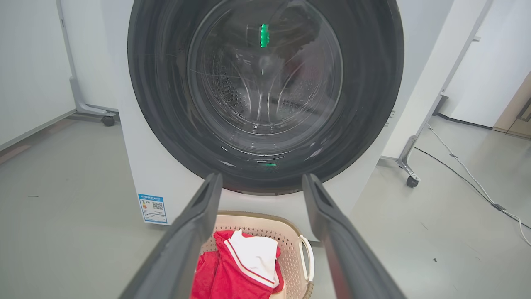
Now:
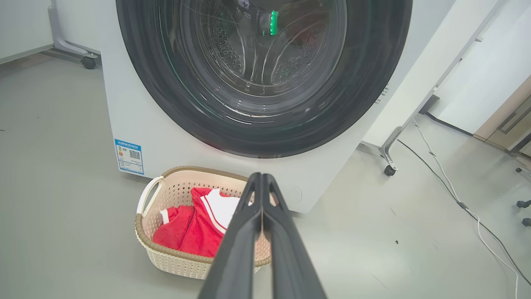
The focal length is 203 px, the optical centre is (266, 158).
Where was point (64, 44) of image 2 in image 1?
[85, 107]
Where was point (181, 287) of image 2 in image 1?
out of view
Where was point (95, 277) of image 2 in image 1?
out of view
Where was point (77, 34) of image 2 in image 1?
[96, 96]
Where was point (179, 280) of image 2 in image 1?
out of view
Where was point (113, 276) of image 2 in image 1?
out of view
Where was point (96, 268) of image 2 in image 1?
out of view
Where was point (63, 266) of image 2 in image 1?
out of view
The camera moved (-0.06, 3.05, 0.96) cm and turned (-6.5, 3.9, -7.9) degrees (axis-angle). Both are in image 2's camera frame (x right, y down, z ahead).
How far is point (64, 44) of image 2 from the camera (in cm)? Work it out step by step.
Match in image 1: (85, 107)
Lens distortion: too large to triangulate
Depth by eye ≈ 88.2 cm
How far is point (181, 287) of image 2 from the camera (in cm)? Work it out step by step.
Match in image 1: out of view, so can't triangulate
Depth by eye ≈ 39.2 cm
